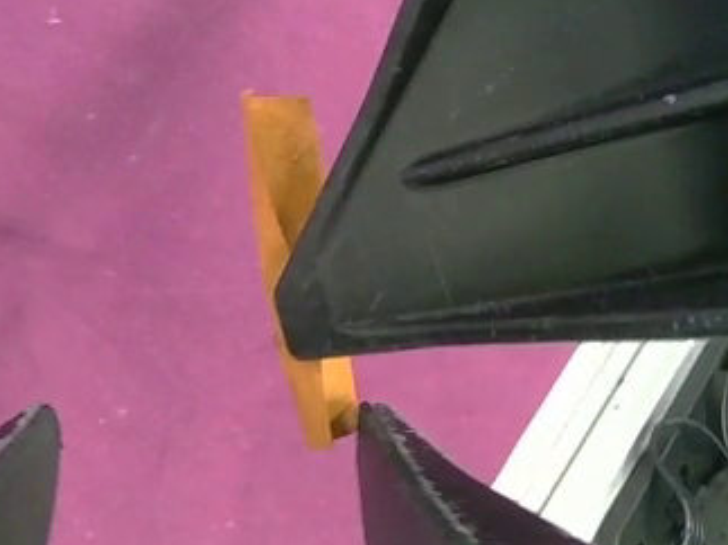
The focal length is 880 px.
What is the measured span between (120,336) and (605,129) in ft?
0.641

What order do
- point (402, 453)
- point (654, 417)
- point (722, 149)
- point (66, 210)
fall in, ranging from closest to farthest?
point (722, 149) → point (402, 453) → point (66, 210) → point (654, 417)

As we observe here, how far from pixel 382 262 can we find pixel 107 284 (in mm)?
159

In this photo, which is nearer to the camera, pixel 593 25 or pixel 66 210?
pixel 593 25

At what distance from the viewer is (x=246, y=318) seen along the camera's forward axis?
0.287 metres

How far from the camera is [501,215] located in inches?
4.44

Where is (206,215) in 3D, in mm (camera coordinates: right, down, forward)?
(-51, -19, 280)

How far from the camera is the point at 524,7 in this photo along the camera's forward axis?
106mm

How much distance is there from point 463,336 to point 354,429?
4.2cm

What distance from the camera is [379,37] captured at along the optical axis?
1.038ft

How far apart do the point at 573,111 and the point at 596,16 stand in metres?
0.011

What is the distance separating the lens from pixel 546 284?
0.365 feet

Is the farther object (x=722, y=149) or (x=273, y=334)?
(x=273, y=334)

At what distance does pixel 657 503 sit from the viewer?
0.384 meters

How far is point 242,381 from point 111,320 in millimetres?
49

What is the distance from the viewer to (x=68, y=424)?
0.836 feet

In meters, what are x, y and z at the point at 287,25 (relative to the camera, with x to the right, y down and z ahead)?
(-0.026, -0.083, 0.296)

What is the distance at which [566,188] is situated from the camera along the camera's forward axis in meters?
0.107

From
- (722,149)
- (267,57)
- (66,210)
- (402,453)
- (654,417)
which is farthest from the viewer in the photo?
(654,417)

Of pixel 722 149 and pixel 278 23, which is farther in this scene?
pixel 278 23

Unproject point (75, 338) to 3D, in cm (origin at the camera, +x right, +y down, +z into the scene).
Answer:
(-8.7, 2.0, 25.6)

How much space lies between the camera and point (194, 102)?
0.912 feet

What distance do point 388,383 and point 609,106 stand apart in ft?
0.737
